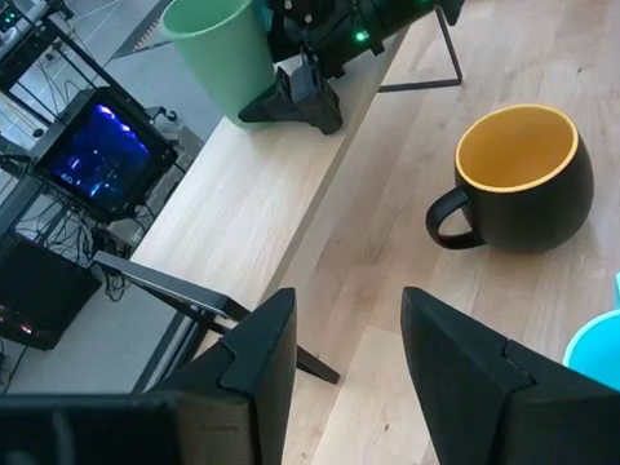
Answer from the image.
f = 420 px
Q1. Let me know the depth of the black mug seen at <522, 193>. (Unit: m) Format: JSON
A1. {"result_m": 0.30}

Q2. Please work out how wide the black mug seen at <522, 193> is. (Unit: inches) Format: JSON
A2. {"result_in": 4}

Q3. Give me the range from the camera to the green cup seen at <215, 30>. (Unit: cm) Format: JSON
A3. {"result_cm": 34}

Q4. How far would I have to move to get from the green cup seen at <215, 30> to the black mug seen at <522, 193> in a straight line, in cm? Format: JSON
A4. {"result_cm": 27}

